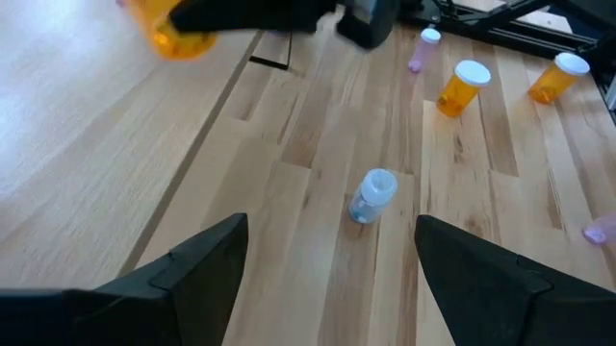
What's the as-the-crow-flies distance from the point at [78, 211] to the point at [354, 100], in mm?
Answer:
About 364 mm.
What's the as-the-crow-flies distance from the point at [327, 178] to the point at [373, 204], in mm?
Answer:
About 79 mm.
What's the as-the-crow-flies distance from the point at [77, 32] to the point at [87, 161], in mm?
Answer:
About 126 mm.
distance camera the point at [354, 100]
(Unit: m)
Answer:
About 0.447 m.
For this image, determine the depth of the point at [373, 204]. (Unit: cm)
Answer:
About 30.9 cm.
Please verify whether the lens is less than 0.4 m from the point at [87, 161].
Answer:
Yep.
